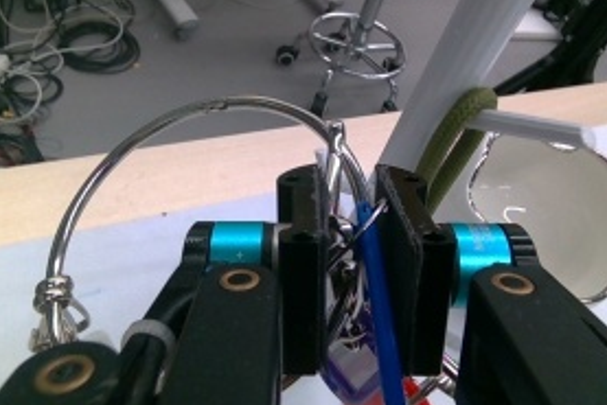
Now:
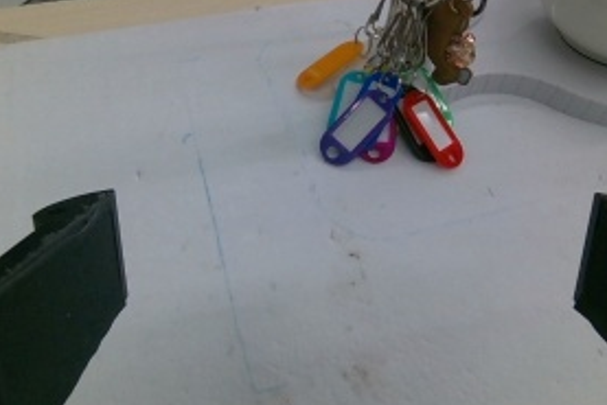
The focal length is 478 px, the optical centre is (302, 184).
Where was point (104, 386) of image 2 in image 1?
out of view
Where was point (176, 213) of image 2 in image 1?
out of view
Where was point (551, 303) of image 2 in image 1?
out of view
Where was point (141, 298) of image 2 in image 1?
out of view
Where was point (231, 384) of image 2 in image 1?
out of view
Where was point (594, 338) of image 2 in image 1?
out of view
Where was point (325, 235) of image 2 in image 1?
out of view
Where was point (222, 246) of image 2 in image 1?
out of view
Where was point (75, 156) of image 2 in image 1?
out of view
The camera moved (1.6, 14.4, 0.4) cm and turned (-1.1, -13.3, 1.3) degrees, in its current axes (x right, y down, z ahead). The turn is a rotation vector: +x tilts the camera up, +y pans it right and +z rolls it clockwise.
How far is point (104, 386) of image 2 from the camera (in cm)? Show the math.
In image 1: out of view, so can't triangulate
Depth: about 19.0 cm
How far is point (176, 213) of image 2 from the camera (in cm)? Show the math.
In image 1: out of view, so can't triangulate
Depth: about 24.1 cm
